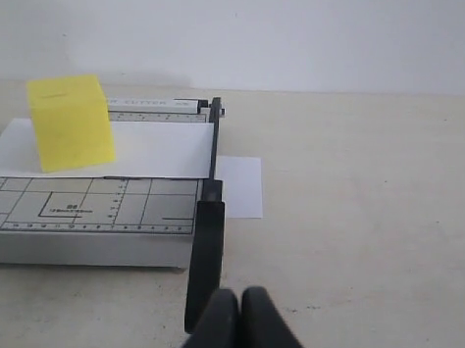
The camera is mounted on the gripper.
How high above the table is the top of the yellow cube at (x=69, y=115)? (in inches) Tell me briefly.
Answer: Its top is 3.9 inches up.
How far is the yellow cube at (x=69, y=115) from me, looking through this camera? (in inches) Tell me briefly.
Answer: That's 15.9 inches.
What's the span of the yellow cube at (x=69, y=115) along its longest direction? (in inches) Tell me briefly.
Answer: 3.2 inches, roughly.
